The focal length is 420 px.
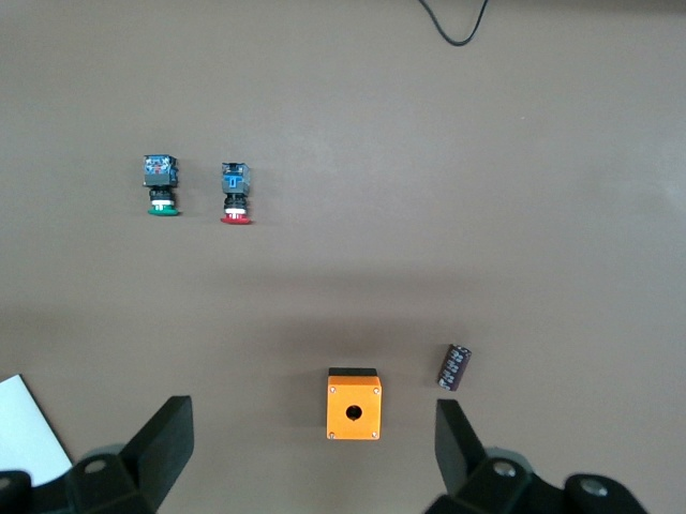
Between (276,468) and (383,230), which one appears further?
(276,468)

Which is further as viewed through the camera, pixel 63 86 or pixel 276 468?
pixel 276 468

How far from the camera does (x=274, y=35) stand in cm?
55.3

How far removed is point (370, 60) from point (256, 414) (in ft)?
1.755

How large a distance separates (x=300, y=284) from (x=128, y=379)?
0.294 m

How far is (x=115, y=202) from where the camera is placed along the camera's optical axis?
0.575m

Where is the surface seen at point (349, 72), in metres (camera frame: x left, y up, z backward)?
(-0.006, 0.254, -0.562)

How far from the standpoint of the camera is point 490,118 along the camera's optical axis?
575 millimetres

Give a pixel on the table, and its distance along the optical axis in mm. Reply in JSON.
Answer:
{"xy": [312, 455], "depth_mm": 632}

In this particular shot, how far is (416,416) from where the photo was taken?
0.628m

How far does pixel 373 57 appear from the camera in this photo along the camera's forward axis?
1.838ft

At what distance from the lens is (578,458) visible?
0.644m

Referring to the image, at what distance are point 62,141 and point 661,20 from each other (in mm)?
837

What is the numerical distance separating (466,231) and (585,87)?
10.17 inches

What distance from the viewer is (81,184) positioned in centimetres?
57.1

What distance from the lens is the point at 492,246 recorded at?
598mm

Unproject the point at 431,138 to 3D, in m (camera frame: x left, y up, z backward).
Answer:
(-0.119, 0.167, -0.576)
